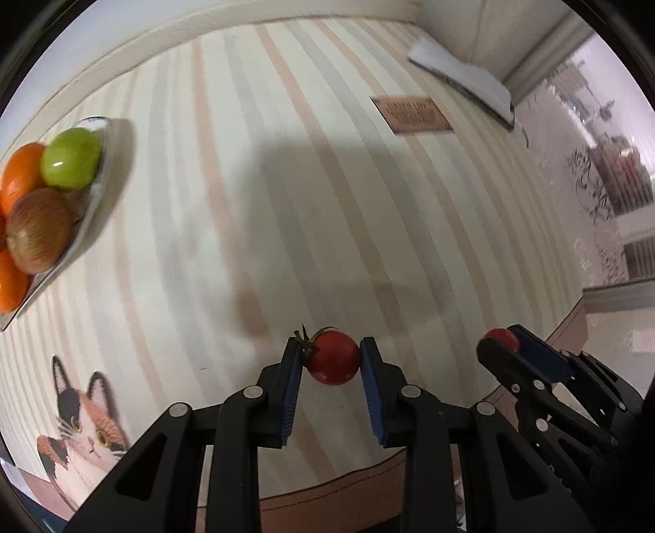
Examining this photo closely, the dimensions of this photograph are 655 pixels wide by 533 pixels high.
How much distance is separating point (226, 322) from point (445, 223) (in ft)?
0.56

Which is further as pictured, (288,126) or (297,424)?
(288,126)

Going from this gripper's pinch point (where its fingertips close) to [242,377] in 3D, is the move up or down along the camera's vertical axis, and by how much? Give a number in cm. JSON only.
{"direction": "down", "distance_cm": 2.6}

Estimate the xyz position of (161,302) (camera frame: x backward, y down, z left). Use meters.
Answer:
(-0.137, 0.016, 0.109)

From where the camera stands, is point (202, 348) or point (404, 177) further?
point (404, 177)

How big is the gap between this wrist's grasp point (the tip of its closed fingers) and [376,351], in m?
0.04

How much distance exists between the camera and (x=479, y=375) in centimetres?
16.2

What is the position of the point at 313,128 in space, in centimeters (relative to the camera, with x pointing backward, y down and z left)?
(-17.0, -11.5, 1.2)

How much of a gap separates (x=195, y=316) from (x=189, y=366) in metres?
0.03

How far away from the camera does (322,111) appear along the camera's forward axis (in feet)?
0.57

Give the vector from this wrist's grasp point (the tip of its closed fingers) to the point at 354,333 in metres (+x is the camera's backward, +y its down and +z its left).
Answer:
(-0.022, 0.000, -0.016)

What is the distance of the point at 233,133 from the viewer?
0.16 metres

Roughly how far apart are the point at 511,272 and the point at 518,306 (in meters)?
0.03

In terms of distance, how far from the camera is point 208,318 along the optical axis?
0.14 metres

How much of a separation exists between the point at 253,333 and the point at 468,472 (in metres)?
0.13

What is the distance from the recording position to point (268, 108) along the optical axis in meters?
0.17

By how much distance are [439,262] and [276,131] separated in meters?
0.16

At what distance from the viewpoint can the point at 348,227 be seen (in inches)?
6.37

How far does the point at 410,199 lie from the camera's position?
173 mm

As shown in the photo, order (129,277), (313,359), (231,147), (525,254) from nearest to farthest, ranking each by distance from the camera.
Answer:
(313,359)
(129,277)
(231,147)
(525,254)

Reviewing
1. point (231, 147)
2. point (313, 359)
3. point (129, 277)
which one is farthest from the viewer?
point (231, 147)

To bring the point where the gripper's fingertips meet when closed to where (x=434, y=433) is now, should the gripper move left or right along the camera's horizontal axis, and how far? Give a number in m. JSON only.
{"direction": "right", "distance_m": 0.029}

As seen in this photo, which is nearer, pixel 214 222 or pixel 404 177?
pixel 214 222

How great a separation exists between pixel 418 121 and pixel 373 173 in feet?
0.28

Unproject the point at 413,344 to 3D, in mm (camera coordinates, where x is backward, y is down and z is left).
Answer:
(-157, 44, -57)

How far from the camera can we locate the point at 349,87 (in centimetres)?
18.3

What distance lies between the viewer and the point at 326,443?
13.8 cm
